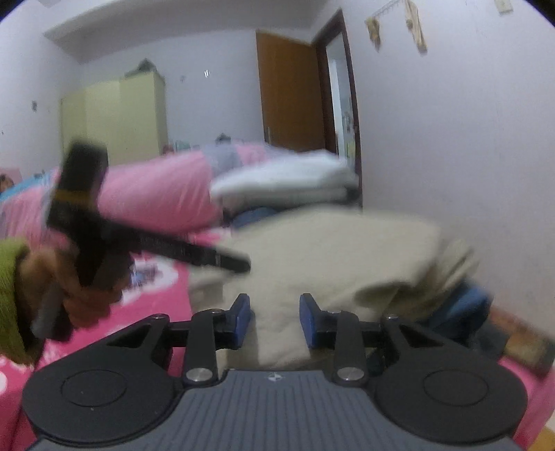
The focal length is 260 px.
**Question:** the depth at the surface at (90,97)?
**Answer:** Roughly 1685 mm.

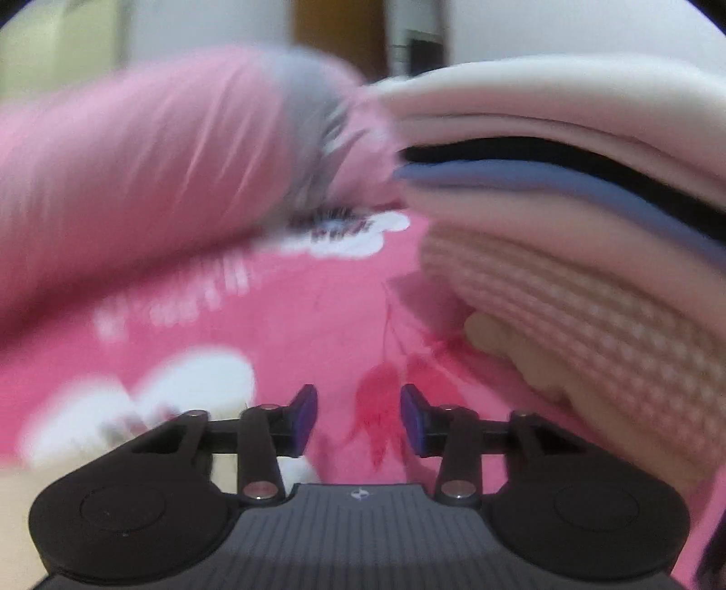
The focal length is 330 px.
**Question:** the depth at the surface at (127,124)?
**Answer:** Roughly 231 mm.

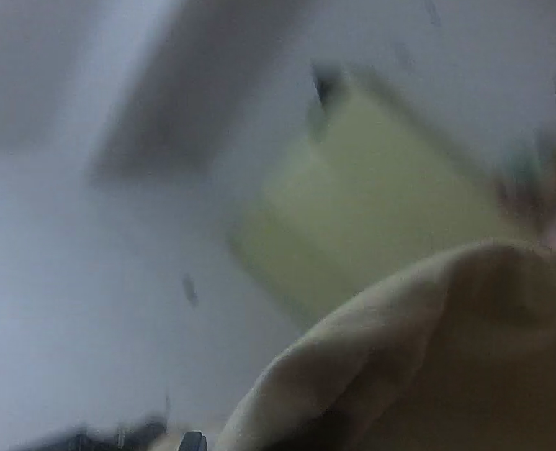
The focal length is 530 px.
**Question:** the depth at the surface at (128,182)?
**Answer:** Roughly 2796 mm.

